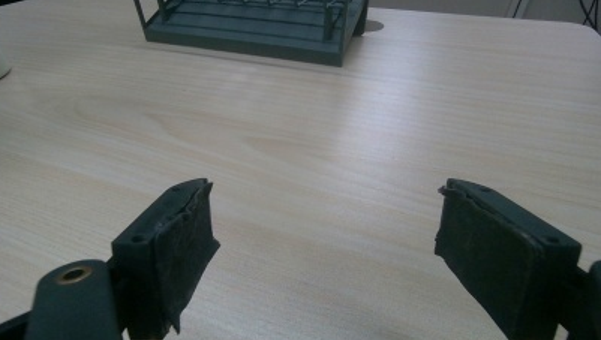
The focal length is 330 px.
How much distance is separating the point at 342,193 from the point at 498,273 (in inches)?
4.17

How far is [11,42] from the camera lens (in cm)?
36.5

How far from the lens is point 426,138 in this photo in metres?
0.22

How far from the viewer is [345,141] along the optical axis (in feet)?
0.71

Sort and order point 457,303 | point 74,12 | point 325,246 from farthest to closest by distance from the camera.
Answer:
1. point 74,12
2. point 325,246
3. point 457,303

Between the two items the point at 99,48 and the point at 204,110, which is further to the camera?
the point at 99,48

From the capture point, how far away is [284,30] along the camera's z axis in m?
0.32

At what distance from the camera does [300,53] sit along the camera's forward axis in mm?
310

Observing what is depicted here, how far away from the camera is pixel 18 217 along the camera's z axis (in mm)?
164

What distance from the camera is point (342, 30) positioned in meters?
0.29

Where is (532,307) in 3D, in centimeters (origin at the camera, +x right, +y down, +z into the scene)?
(4.9, 2.9, 6.8)

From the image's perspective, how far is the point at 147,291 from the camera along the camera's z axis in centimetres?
6.3

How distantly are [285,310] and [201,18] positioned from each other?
0.33 metres

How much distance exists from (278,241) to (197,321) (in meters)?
0.05

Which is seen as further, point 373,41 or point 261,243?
point 373,41

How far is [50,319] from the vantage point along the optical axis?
0.154 ft

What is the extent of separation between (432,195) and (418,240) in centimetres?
3.3

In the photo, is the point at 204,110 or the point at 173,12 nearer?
the point at 204,110

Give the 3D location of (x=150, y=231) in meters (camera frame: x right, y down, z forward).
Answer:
(-0.030, 0.012, 0.065)

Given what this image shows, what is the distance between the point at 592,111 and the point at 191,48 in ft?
1.18

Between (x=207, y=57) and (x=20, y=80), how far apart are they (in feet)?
0.55

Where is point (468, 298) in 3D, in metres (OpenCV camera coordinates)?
(0.068, 0.052, 0.132)

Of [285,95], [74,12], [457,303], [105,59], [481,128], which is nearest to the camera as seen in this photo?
[457,303]
